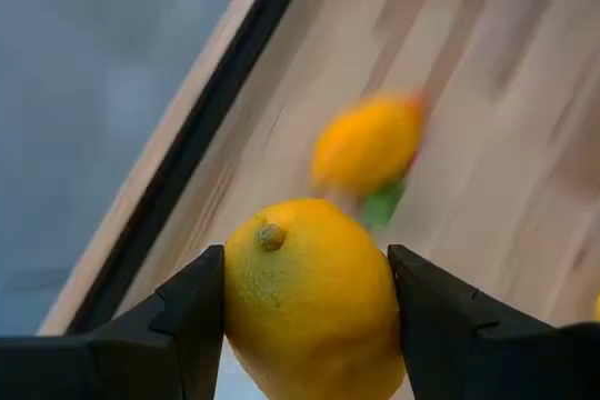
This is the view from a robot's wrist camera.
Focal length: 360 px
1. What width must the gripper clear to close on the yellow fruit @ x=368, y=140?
I'd put it at 2.6 in.
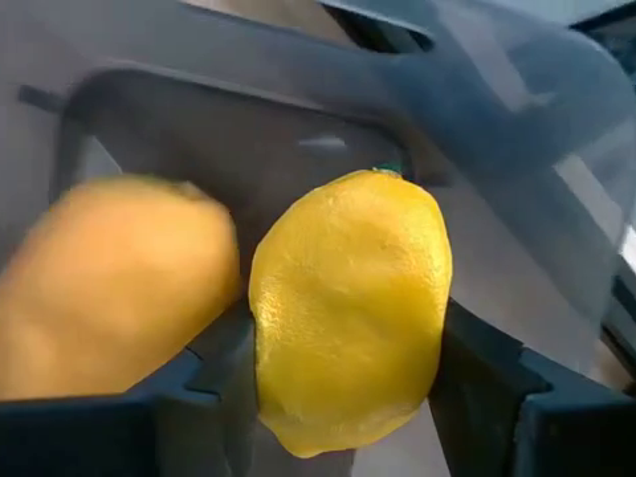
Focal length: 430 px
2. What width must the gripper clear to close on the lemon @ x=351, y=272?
I'd put it at 1.5 in.
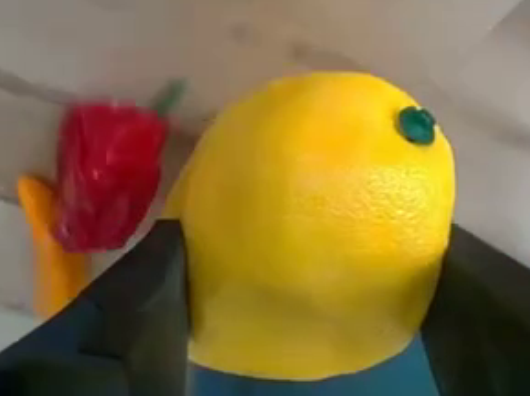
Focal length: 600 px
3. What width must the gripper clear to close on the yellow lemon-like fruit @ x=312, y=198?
I'd put it at 1.7 in.
